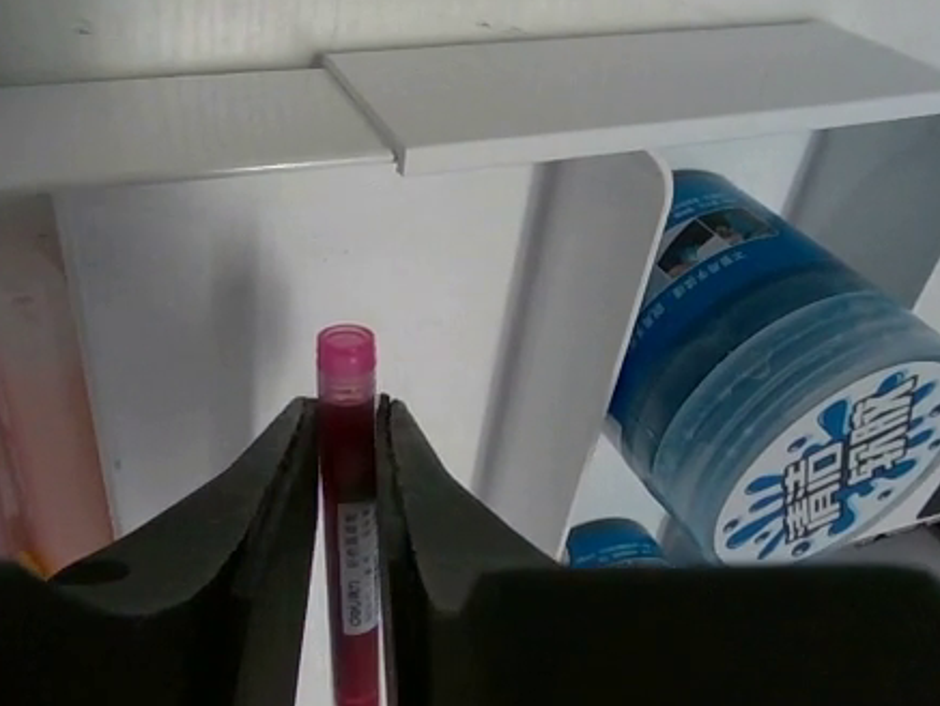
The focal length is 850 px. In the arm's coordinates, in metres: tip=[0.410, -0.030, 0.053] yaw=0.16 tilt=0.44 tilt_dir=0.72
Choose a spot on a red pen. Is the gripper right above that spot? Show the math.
Red pen: pixel (345, 343)
Where the gripper would land: (282, 294)
Offset right in the image ≈ -0.001 m
Offset up in the image ≈ 0.019 m (measured in the arm's xy plane; from this camera angle, the point appears below the landing spot)
Image right, in the arm's axes = (cos(yaw), sin(yaw)) = (cos(0.16), sin(0.16)) = (0.987, 0.159)
Image up, in the arm's axes = (-sin(yaw), cos(yaw)) = (-0.159, 0.987)
Move = offset right * image right + offset up * image up = -0.001 * (0.987, 0.159) + 0.019 * (-0.159, 0.987) = (-0.004, 0.019) m
Goal = tip + move = (0.410, -0.030) + (-0.004, 0.019) = (0.406, -0.011) m
Distance to move = sqrt((-0.004)^2 + 0.019^2) = 0.019 m
Lined up (within 0.02 m)? 0.019 < 0.02, so yes
